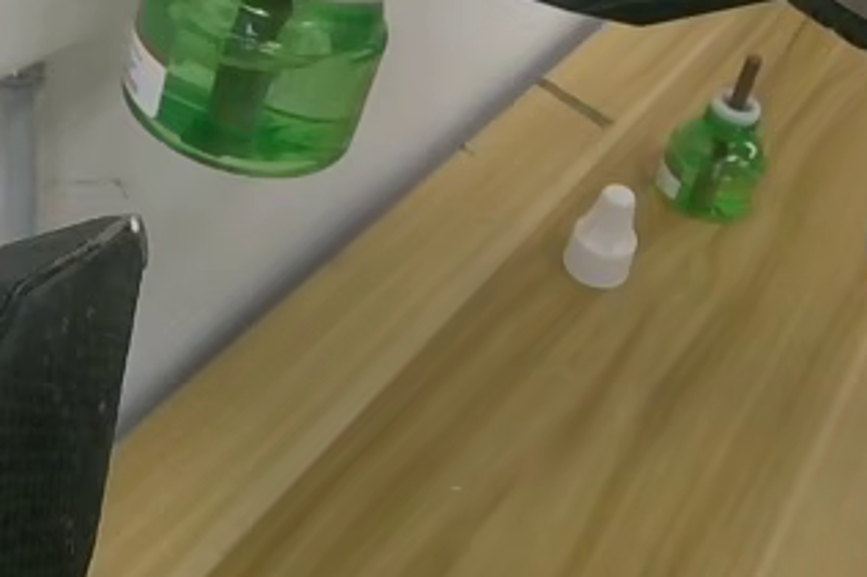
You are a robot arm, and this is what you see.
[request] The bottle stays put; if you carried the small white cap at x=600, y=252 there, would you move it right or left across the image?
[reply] Left.
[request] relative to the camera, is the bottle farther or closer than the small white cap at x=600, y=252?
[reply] Closer.
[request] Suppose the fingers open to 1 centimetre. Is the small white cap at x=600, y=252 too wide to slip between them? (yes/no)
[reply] Yes.
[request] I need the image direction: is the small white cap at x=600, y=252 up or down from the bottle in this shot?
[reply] Down.
